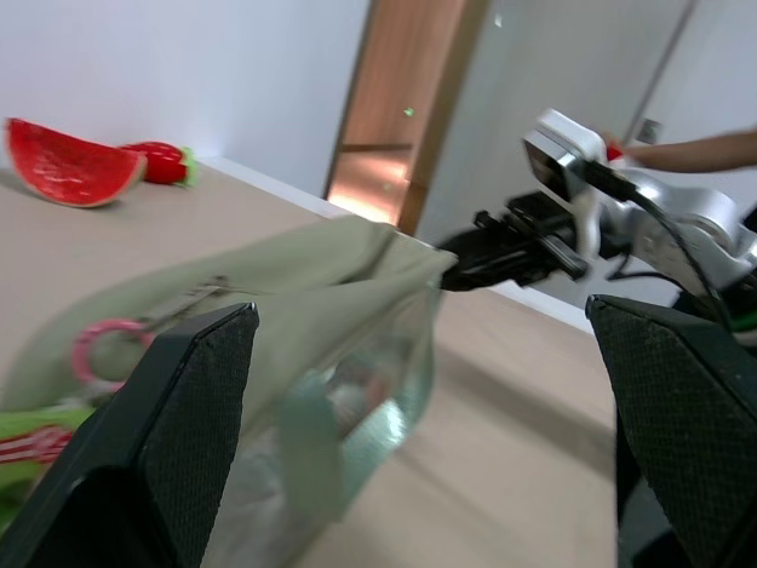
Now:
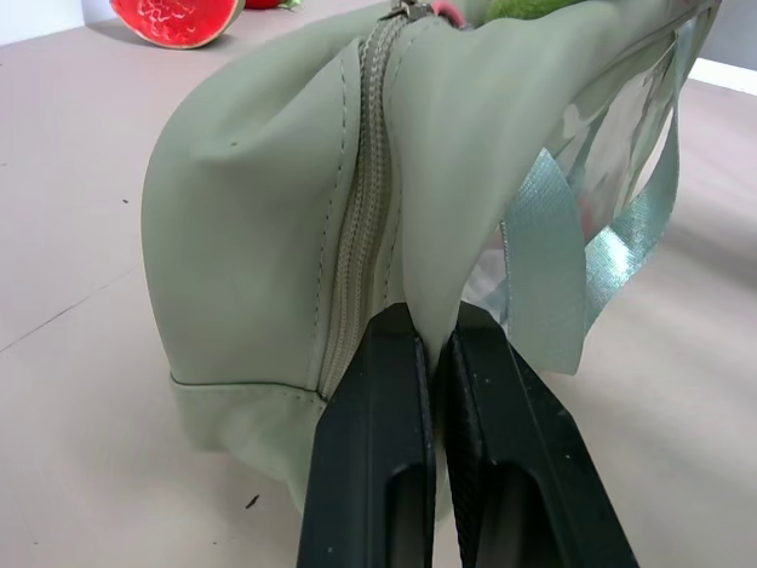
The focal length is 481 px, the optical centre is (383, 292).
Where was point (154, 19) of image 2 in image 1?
[49, 179]
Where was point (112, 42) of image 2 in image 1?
[1, 189]
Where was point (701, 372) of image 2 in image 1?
[456, 524]
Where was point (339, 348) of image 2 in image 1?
hidden
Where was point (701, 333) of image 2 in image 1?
[462, 492]
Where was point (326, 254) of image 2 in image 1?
hidden
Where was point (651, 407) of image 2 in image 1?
[409, 552]
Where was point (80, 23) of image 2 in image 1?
out of view
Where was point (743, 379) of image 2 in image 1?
[486, 531]
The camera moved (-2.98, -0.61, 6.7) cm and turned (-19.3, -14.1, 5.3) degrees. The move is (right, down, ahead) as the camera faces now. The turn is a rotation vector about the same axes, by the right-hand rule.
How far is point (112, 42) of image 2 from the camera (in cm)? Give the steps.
Same point in image 1: (1, 189)
Lens distortion: too large to triangulate
Depth by eye ≈ 49.6 cm
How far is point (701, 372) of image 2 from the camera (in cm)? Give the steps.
Same point in image 1: (456, 524)
Lens distortion: small
Corrected for the turn = (456, 524) rotated by (19.3, 14.1, -5.3) degrees = (586, 343)
Shift in x = 586 − 701 = -115 px
Pixels from centre = 586 − 383 = 203 px
Depth = (focal length × move right − pixels from centre × move ahead) ÷ shift = (481 × (-2.98) − 203 × 6.7) ÷ (-115) = (-1433.38 − 1360.1) ÷ (-115) = -2793.48 ÷ (-115) = 24.3 cm
